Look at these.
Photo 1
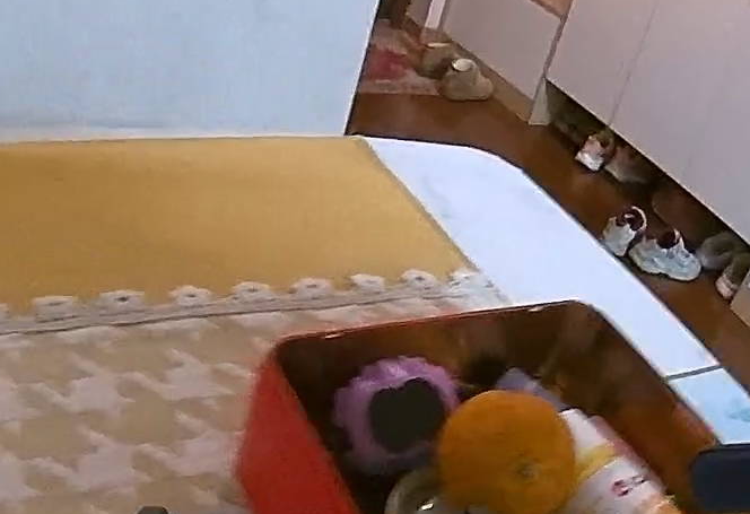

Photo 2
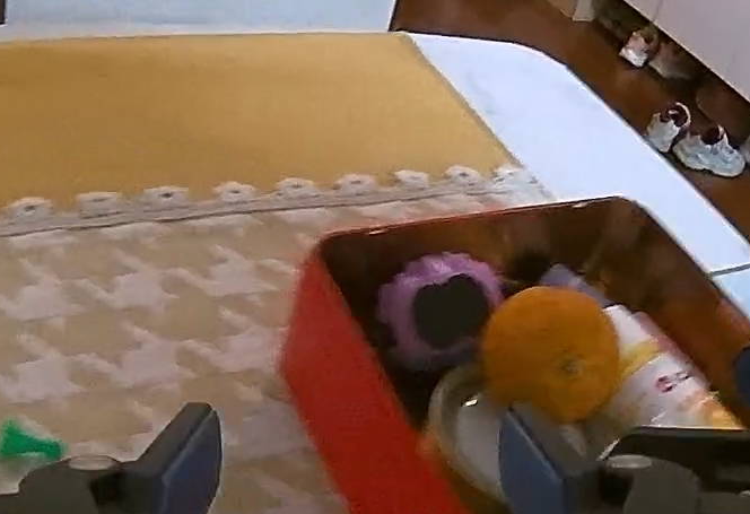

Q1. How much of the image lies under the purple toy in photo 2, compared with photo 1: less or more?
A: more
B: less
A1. A

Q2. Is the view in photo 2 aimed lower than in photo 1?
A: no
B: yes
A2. B

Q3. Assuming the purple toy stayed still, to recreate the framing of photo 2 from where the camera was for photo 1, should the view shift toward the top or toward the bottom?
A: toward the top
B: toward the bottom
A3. B

